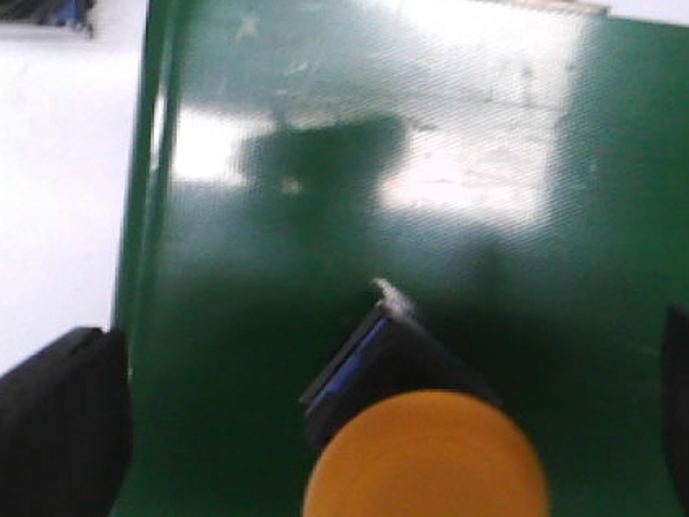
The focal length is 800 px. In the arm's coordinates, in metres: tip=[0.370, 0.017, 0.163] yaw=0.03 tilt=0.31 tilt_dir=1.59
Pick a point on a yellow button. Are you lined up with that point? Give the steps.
Yellow button: at (427, 495)
Going straight down, the gripper lands at: (391, 422)
Offset right in the image ≈ 0.006 m
Offset up in the image ≈ -0.009 m
Image right, in the arm's axes = (cos(yaw), sin(yaw)) = (cos(0.03), sin(0.03)) = (1.000, 0.030)
Image up, in the arm's axes = (-sin(yaw), cos(yaw)) = (-0.030, 1.000)
Move = offset right × image right + offset up × image up = 0.006 × (1.000, 0.030) + (-0.009) × (-0.030, 1.000) = (0.006, -0.009) m
Target = tip + move = (0.370, 0.017) + (0.006, -0.009) = (0.376, 0.008) m
Length of the move = √(0.006² + (-0.009)²) = 0.011 m
Lined up (within 0.02 m)? 0.011 < 0.02, so yes
